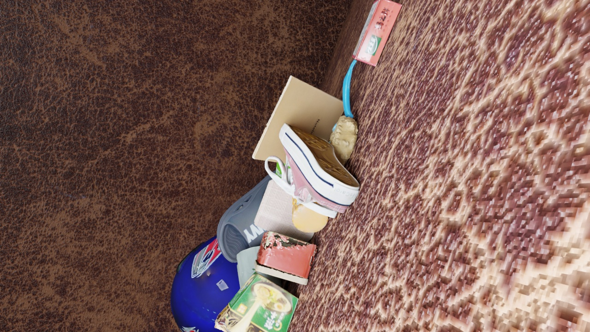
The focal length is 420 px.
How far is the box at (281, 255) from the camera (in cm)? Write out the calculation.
Edges: (258, 250), (311, 265)
Actual size across the line of sight ≈ 9.4 cm
Size in the image = √((311 − 258)² + (265 − 250)²) = 55 px
Distance = focal length × actual size ÷ size in the image = 420 × 9.4 ÷ 55 = 71.8 cm
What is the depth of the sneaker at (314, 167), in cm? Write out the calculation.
Edges: (284, 123), (343, 212)
Actual size across the line of sight ≈ 15.7 cm
Size in the image = √((343 − 284)² + (212 − 123)²) = 107 px
Distance = focal length × actual size ÷ size in the image = 420 × 15.7 ÷ 107 = 61.6 cm
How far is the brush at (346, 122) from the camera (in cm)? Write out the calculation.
Edges: (357, 60), (335, 154)
Actual size across the line of sight ≈ 17.3 cm
Size in the image = √((357 − 335)² + (154 − 60)²) = 97 px
Distance = focal length × actual size ÷ size in the image = 420 × 17.3 ÷ 97 = 74.9 cm
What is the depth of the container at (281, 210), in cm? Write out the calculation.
Edges: (256, 213), (314, 234)
Actual size across the line of sight ≈ 11.8 cm
Size in the image = √((314 − 256)² + (234 − 213)²) = 62 px
Distance = focal length × actual size ÷ size in the image = 420 × 11.8 ÷ 62 = 79.9 cm
